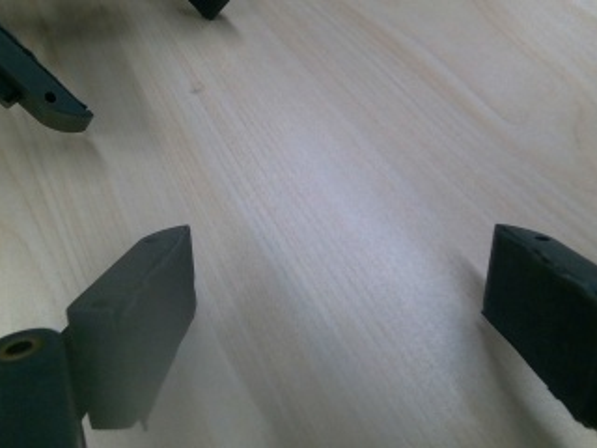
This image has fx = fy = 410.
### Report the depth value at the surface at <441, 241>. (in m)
0.115 metres

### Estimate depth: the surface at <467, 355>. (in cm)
10.0 centimetres

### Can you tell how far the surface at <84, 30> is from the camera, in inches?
7.1 inches

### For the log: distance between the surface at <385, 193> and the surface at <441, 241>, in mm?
22 millimetres

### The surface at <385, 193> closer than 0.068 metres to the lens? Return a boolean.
False

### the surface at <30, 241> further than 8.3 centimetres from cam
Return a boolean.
True

